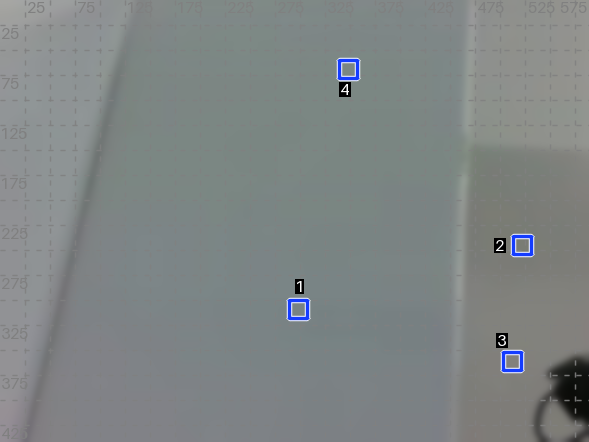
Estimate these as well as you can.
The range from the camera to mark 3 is 187.9 centimeters.
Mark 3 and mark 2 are 23.8 centimeters apart.
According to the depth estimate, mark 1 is 92.3 centimeters from the camera.
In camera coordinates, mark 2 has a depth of 197.3 centimeters.
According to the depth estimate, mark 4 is 102.3 centimeters from the camera.
